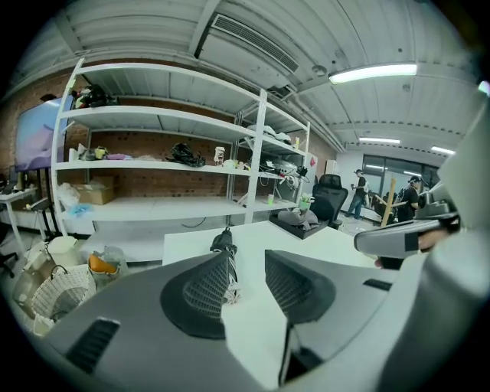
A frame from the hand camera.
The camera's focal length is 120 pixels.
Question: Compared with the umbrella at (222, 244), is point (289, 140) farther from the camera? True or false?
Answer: true

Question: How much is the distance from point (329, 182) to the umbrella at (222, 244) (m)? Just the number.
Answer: 1.65

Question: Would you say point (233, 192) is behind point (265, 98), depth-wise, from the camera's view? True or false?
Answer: true

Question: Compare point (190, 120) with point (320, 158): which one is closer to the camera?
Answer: point (190, 120)

